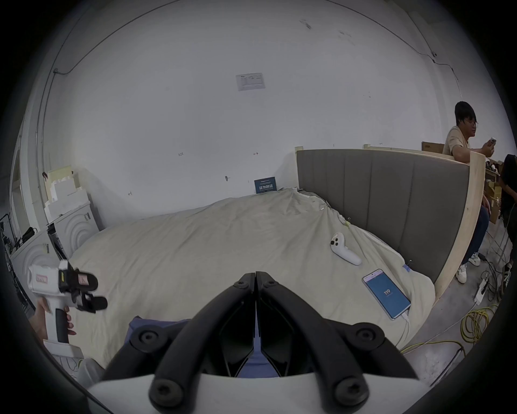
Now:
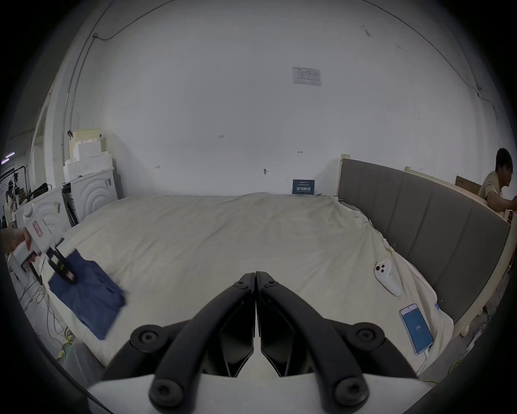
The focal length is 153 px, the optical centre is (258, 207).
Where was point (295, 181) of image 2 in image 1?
[256, 181]
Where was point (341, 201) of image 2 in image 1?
[301, 190]
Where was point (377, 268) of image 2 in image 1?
[332, 242]
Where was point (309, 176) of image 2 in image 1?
[269, 174]
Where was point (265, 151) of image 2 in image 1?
[223, 160]
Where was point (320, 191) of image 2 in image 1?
[282, 186]
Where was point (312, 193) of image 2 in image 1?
[275, 189]
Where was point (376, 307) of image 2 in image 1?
[334, 277]
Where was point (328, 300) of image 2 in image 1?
[284, 278]
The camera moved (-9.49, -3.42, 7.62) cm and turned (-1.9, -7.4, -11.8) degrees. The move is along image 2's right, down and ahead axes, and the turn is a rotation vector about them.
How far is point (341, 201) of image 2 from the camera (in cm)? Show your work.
Same point in image 1: (301, 190)
Lens distortion: too large to triangulate
Depth by eye ≈ 94.0 cm
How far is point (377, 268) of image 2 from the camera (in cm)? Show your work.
Same point in image 1: (332, 242)
Lens distortion: too large to triangulate
Depth by eye ≈ 35.5 cm
